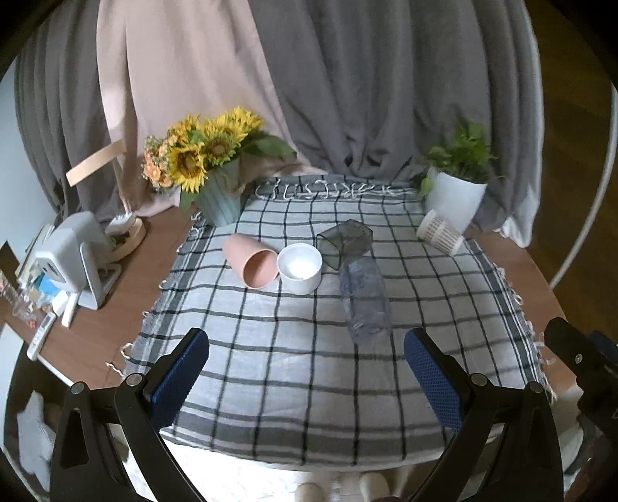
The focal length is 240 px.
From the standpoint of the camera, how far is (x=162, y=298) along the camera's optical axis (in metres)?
0.389

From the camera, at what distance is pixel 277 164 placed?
0.600 m

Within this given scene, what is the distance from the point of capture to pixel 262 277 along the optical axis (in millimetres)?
411

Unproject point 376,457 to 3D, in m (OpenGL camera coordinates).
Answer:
(0.082, -0.228, -0.198)

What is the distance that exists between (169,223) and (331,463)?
0.671m

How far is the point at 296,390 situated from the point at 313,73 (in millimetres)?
581

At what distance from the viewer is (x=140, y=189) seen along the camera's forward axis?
2.010 ft

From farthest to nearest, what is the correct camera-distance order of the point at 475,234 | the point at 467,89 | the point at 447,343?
the point at 475,234
the point at 467,89
the point at 447,343

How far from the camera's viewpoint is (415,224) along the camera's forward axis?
0.516 meters

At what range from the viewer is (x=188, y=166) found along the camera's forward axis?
375mm

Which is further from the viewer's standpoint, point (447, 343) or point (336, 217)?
point (336, 217)

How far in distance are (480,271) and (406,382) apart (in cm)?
29.6

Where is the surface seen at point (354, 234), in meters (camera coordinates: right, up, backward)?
(0.086, 0.048, -0.417)

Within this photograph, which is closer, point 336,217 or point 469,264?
point 469,264

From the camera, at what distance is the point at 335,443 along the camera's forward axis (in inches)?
8.56

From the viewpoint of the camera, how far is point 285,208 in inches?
23.04

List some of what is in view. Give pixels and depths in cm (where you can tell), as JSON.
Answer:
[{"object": "white patterned cup", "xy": [440, 232], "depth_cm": 41.8}, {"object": "pink cup", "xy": [251, 261]}, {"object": "checked cloth", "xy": [270, 367], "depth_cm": 29.7}, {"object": "sunflower vase", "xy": [220, 193], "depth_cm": 48.0}, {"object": "dark clear cup", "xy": [345, 242]}, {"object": "white plant pot", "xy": [455, 197], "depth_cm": 40.2}]

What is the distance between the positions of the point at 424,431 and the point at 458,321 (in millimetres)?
188
